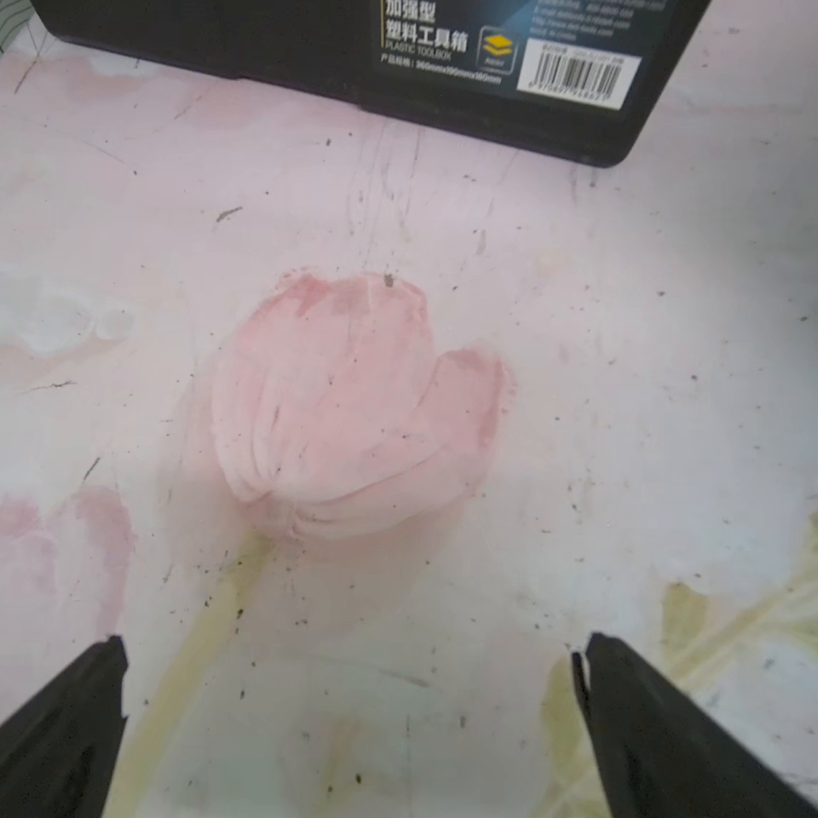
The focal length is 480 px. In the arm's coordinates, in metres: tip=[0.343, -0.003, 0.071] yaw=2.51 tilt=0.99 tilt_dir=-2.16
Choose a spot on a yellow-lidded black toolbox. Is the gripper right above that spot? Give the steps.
Yellow-lidded black toolbox: at (348, 43)
Going straight down, the gripper lands at: (369, 675)
Error right in the picture ~ -0.003 m
Error up in the picture ~ 0.232 m
Picture right, in the arm's axes = (cos(yaw), sin(yaw)) = (cos(2.51), sin(2.51)) = (-0.807, 0.590)
Picture up, in the arm's axes = (-sin(yaw), cos(yaw)) = (-0.590, -0.807)
Move = error right * picture right + error up * picture up = -0.003 * (-0.807, 0.590) + 0.232 * (-0.590, -0.807) = (-0.134, -0.189) m
Target = tip + move = (0.343, -0.003) + (-0.134, -0.189) = (0.209, -0.192) m
Distance to move = sqrt((-0.134)**2 + (-0.189)**2) = 0.232 m
Lined up (within 0.02 m)? 0.232 >= 0.02, so no
